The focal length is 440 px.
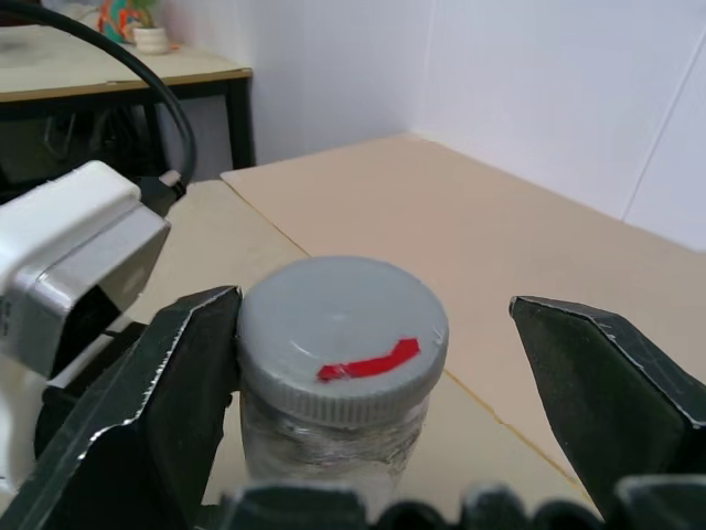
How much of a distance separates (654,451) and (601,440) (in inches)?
0.41

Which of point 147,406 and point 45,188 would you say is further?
point 45,188

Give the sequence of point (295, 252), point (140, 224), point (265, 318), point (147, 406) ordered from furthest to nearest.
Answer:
1. point (295, 252)
2. point (140, 224)
3. point (265, 318)
4. point (147, 406)

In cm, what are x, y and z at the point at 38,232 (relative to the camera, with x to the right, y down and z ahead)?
(-7.1, -0.7, 9.8)

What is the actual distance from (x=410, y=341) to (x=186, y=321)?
0.04 meters

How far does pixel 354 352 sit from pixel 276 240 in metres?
0.44

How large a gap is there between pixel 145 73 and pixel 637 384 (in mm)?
195

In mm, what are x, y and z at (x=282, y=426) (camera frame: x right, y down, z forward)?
(-13, 33, 87)

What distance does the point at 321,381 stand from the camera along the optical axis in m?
0.07

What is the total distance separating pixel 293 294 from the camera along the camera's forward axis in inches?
3.63

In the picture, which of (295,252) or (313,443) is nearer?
(313,443)

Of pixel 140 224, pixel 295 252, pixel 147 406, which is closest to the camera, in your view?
pixel 147 406

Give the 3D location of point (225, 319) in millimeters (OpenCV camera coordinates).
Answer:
(-24, 11, 84)

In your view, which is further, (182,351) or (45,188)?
(45,188)

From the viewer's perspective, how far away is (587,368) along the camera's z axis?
0.244 feet

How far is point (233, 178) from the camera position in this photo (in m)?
0.65

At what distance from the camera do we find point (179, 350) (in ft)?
0.22

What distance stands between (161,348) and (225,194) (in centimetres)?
56.2

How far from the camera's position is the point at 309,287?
0.09 meters

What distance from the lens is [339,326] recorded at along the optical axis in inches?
3.31

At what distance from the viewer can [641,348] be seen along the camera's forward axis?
0.222ft

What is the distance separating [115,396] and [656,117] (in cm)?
71.0

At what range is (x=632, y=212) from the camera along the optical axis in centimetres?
62.5
